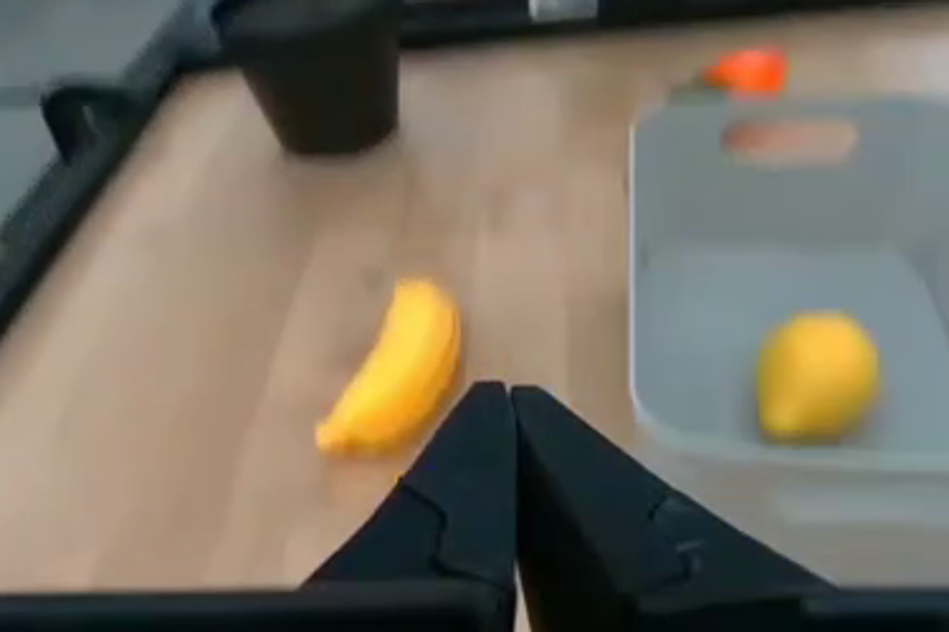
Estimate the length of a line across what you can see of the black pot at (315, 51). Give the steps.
Actual size ≈ 10.0 cm
Edge pixels: (229, 55), (396, 55)
Apparent size = 396 − 229 = 167 px
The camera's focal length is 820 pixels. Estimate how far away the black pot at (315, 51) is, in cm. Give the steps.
Distance from the camera = focal length × actual size ÷ apparent size = 820 × 10.0 ÷ 167 = 49.1 cm
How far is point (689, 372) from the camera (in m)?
0.350
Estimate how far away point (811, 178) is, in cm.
36.4
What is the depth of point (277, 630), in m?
0.035
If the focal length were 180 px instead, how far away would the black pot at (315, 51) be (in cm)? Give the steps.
Distance from the camera = focal length × actual size ÷ apparent size = 180 × 10.0 ÷ 167 = 10.8 cm
